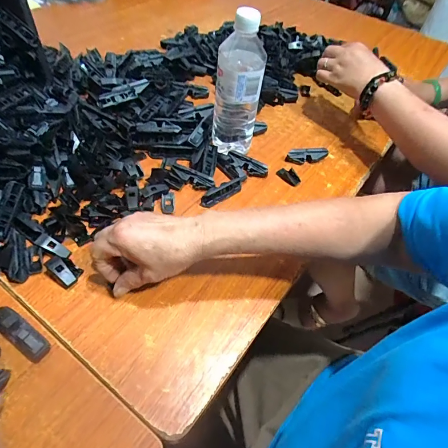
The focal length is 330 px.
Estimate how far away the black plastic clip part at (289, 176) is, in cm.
54.0
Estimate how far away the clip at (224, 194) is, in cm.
50.2
